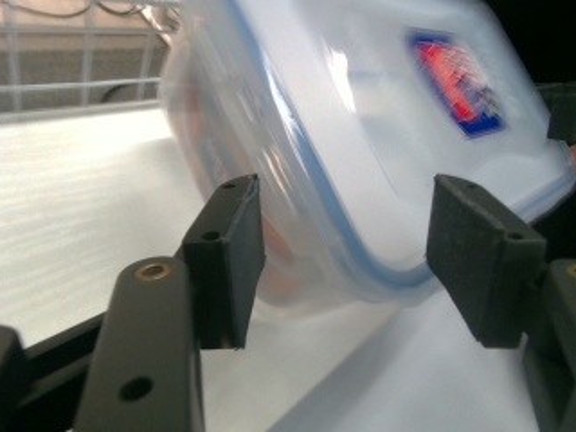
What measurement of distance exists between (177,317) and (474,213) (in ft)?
0.212

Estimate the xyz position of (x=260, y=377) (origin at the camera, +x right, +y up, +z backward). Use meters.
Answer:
(-0.023, -0.133, -0.326)

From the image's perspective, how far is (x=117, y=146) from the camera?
436 mm

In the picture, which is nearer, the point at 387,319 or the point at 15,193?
the point at 15,193

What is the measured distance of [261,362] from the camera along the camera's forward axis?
33.4cm

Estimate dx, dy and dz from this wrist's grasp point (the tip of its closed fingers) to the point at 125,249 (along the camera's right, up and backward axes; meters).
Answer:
(-0.163, -0.028, -0.249)

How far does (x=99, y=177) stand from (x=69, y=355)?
14.59 inches

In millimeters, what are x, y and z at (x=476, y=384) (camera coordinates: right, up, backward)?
(215, -192, -427)

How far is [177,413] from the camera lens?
0.046 meters

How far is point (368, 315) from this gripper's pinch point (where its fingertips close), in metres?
0.324

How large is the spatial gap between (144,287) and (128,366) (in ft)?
0.063

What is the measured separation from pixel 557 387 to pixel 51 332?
0.319 m

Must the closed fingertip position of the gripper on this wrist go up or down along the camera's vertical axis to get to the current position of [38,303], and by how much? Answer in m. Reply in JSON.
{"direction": "down", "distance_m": 0.063}

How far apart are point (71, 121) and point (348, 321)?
35.8 centimetres

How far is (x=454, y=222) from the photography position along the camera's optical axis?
0.093 m

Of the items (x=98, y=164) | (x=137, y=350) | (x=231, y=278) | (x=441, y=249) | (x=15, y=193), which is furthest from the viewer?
(x=98, y=164)

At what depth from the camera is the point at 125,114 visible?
1.542ft

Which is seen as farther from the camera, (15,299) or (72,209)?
(72,209)

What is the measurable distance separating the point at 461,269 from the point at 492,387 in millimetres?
438

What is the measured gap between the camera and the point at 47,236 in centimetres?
34.3

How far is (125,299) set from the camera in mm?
67

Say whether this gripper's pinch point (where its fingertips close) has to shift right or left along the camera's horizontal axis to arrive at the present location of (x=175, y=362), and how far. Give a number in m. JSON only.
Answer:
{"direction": "left", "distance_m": 0.034}

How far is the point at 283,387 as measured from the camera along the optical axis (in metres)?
0.327

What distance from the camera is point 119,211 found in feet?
1.262

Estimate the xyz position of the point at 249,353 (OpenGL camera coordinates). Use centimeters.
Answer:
(-3.2, -11.7, -33.4)

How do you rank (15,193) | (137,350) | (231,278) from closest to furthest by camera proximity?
1. (137,350)
2. (231,278)
3. (15,193)

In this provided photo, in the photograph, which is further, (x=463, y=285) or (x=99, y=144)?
(x=99, y=144)
